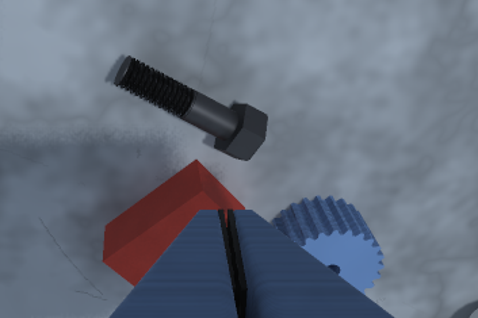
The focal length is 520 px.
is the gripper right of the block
Yes

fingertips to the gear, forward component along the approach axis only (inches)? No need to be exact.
2

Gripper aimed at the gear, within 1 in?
No

